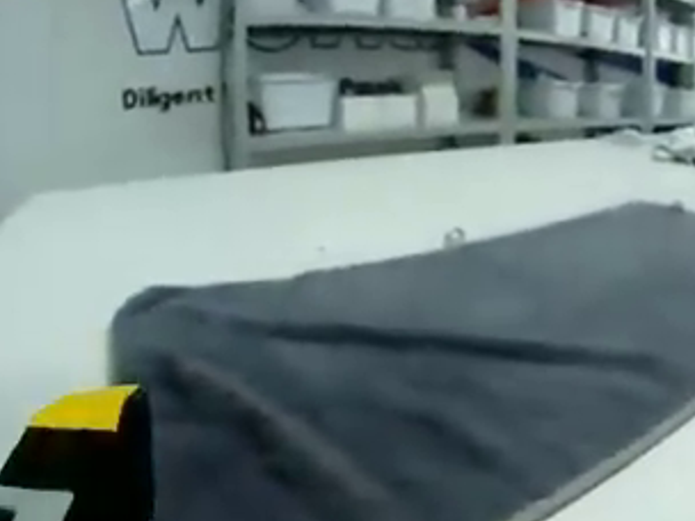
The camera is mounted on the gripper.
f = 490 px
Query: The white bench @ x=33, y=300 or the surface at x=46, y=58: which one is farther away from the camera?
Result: surface at x=46, y=58
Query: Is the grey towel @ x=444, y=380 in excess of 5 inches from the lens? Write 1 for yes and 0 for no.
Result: 1
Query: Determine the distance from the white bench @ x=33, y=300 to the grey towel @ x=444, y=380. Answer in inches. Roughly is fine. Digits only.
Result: 15
